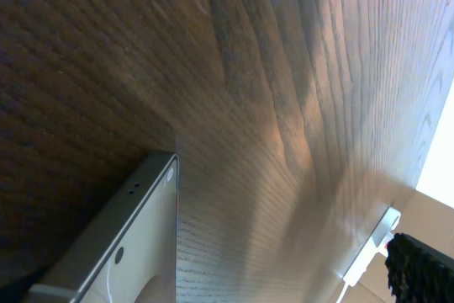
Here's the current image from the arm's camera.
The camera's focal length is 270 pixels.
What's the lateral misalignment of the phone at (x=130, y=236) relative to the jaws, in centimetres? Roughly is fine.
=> Left: 3 centimetres.
